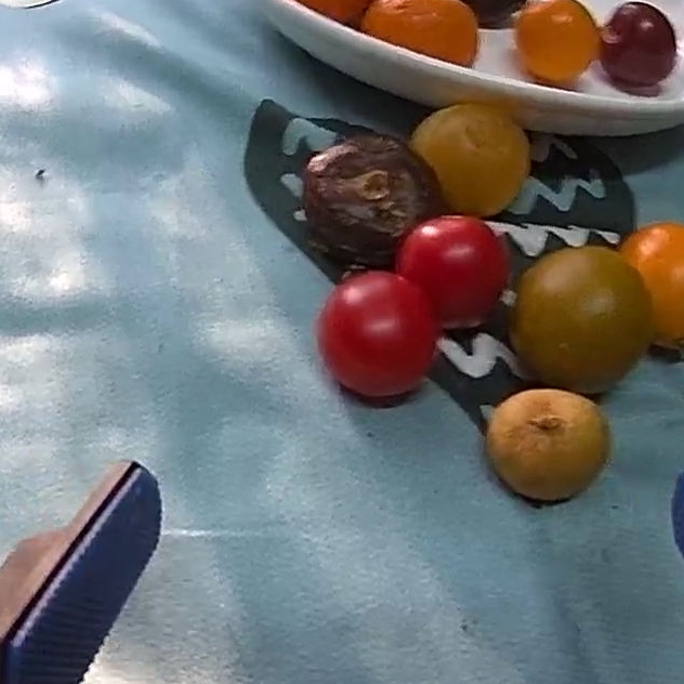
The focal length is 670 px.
<question>So if the yellow-brown round fruit at [550, 444] were to go to where the dark wrinkled fruit at [369, 189] is, what's that move in the camera's left/right, up/down and forward/back?
A: right: 43 millimeters; up: 62 millimeters; forward: 53 millimeters
B: left: 43 millimeters; down: 62 millimeters; forward: 53 millimeters
C: left: 43 millimeters; up: 62 millimeters; forward: 53 millimeters
D: right: 43 millimeters; down: 62 millimeters; forward: 53 millimeters</question>
<answer>C</answer>
<question>Is the yellow-brown round fruit at [550, 444] narrower than a width of 10 millimeters?
A: No
B: Yes</question>
<answer>A</answer>
